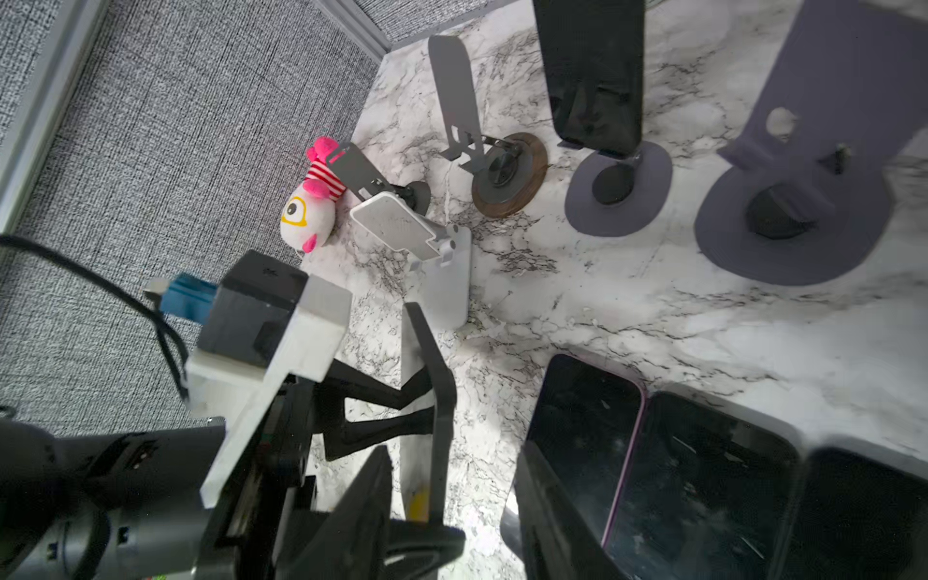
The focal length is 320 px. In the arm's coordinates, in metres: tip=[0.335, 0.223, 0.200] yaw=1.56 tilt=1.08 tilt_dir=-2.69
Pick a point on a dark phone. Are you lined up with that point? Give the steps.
Dark phone: at (429, 401)
Where the gripper would land, going straight down: (615, 451)
Error right in the picture ≈ -0.043 m
Error up in the picture ≈ 0.022 m
Picture right, in the arm's axes = (cos(yaw), sin(yaw)) = (cos(1.56), sin(1.56)) = (0.011, 1.000)
Picture up, in the arm's axes = (-sin(yaw), cos(yaw)) = (-1.000, 0.011)
Move = error right × picture right + error up × picture up = -0.043 × (0.011, 1.000) + 0.022 × (-1.000, 0.011) = (-0.022, -0.043) m
Goal = tip + move = (0.335, 0.223) + (-0.022, -0.043) = (0.313, 0.180) m
Length of the move = √((-0.022)² + (-0.043)²) = 0.048 m
Lined up (within 0.02 m)? 0.048 ≥ 0.02, so no
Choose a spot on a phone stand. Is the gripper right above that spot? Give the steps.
Phone stand: at (620, 189)
Where the gripper would land, going straight down: (615, 451)
Error right in the picture ≈ 0.043 m
Error up in the picture ≈ 0.181 m
Picture right, in the arm's axes = (cos(yaw), sin(yaw)) = (cos(1.56), sin(1.56)) = (0.011, 1.000)
Picture up, in the arm's axes = (-sin(yaw), cos(yaw)) = (-1.000, 0.011)
Move = error right × picture right + error up × picture up = 0.043 × (0.011, 1.000) + 0.181 × (-1.000, 0.011) = (-0.181, 0.045) m
Goal = tip + move = (0.335, 0.223) + (-0.181, 0.045) = (0.154, 0.268) m
Length of the move = √((-0.181)² + 0.045²) = 0.187 m
Lined up (within 0.02 m)? 0.187 ≥ 0.02, so no
